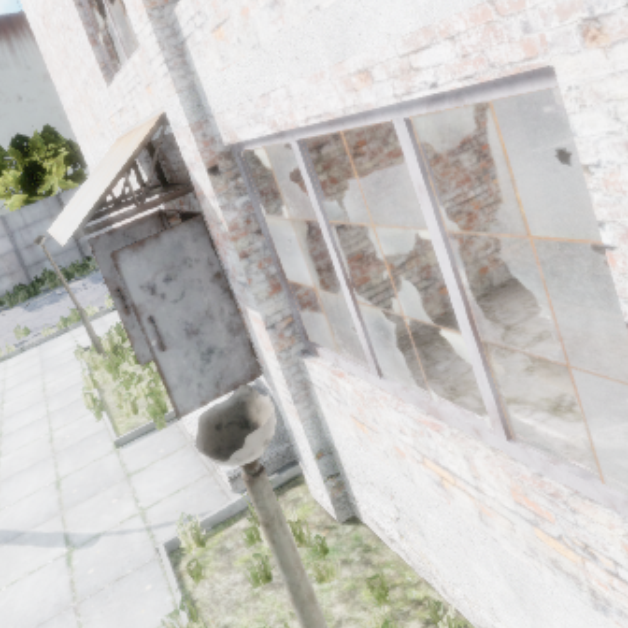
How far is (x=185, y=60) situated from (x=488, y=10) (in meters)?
3.56

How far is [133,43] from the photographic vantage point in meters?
11.8

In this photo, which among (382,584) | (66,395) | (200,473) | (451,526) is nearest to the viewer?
(451,526)

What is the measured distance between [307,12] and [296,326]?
3.44 m

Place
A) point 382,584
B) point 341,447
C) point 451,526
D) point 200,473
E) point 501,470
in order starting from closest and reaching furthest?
point 501,470 → point 451,526 → point 382,584 → point 341,447 → point 200,473

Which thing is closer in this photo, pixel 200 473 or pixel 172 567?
pixel 172 567

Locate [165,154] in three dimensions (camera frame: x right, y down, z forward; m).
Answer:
(-1.87, -2.02, 7.16)

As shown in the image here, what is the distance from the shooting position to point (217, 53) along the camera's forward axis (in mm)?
4504

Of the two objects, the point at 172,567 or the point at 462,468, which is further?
the point at 172,567

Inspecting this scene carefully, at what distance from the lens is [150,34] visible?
505 centimetres

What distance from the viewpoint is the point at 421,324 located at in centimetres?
763

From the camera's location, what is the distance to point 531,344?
6517mm

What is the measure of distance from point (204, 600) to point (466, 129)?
5.96 metres

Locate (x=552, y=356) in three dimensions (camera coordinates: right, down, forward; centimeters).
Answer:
(215, 33, 623)

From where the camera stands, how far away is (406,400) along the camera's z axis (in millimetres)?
4831

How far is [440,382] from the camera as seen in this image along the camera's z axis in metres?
6.37

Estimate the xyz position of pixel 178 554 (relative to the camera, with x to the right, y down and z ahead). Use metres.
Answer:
(-1.58, 2.65, 7.05)

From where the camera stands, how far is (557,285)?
7565mm

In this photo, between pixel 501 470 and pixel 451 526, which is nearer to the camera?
pixel 501 470

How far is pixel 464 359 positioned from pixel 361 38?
4.25m

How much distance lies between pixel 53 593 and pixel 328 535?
325 centimetres

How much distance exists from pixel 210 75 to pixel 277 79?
1213 millimetres

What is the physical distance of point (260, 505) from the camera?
91.0 inches
